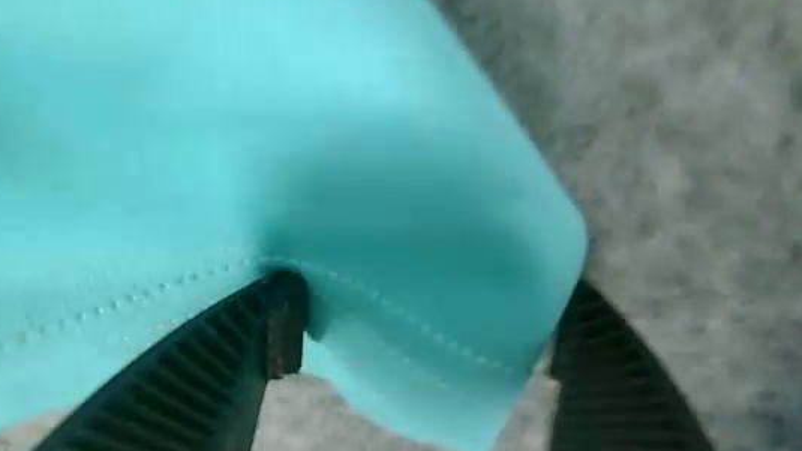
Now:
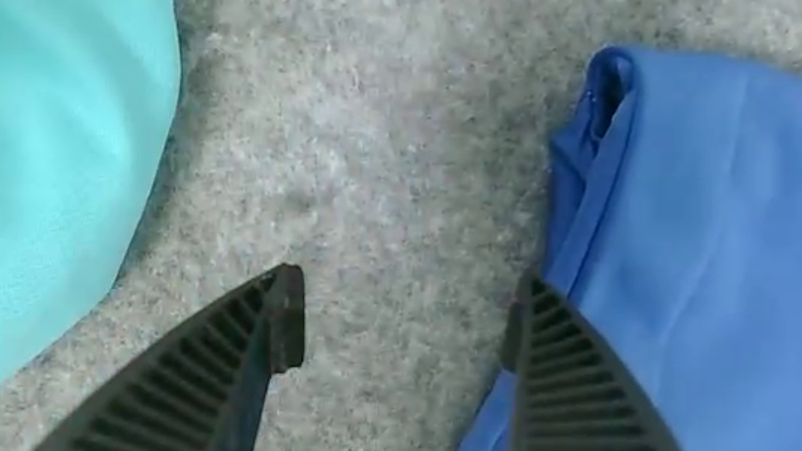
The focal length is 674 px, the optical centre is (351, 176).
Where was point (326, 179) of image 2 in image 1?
[637, 204]
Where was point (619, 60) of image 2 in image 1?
out of view
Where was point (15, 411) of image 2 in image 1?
hidden
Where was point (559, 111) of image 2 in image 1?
out of view
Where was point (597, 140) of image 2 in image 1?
out of view
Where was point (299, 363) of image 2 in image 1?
moved
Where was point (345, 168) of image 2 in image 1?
[681, 193]
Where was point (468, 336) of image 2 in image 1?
[774, 449]
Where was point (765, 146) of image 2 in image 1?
out of view
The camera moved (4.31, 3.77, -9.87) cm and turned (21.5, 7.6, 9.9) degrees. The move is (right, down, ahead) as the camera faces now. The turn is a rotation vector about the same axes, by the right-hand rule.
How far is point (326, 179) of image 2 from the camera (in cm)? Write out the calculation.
Same point in image 1: (637, 204)
Lens distortion: small
With the camera's turn undone = (637, 204) rotated by (-21.5, -7.6, -9.9) degrees = (576, 419)
Shift in x = 576 - 326 = 250 px
Pixels from centre = 576 - 351 = 225 px
Depth = (focal length * move right - pixels from centre * move ahead) / shift = (674 * 4.31 - 225 * (-9.87)) / 250 = (2904.94 - (-2220.75)) / 250 = 5125.69 / 250 = 20.5 cm
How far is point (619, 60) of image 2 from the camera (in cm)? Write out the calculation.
Same point in image 1: out of view, so can't triangulate
Depth by eye ≈ 18.0 cm
